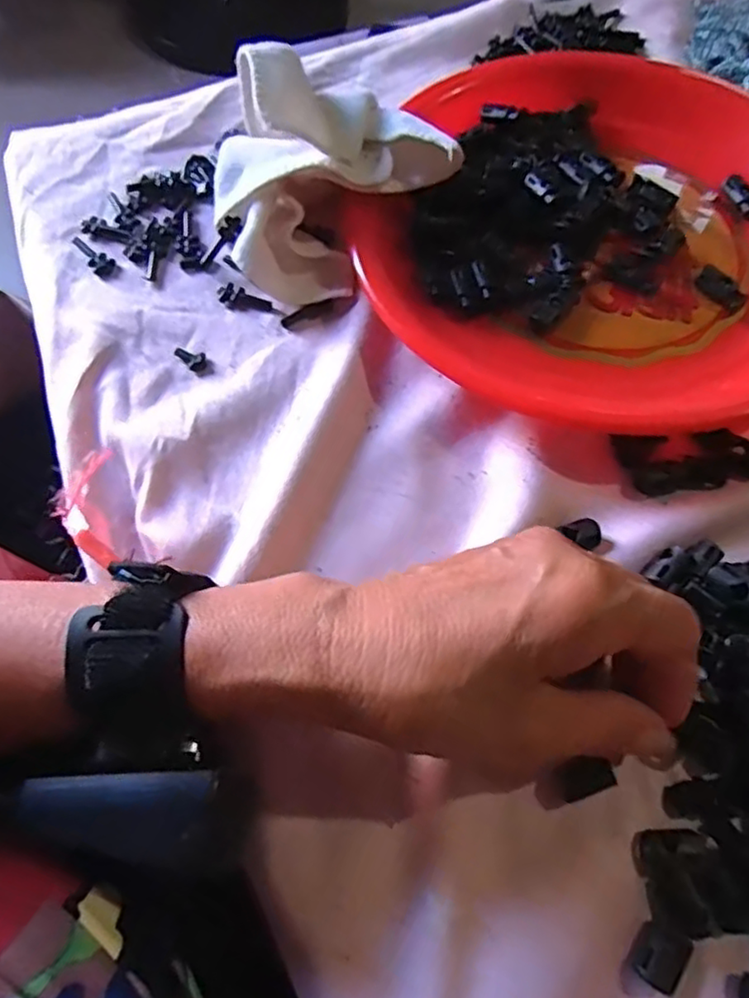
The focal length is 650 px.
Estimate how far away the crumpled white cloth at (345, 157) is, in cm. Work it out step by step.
Edge pixels: (238, 48), (458, 170)
Real size ≈ 12.5 cm
Size in pixels = √((458 - 238)² + (170 - 48)²) = 252 px
Depth = focal length · real size / size in pixels = 650 · 12.5 / 252 = 32.2 cm
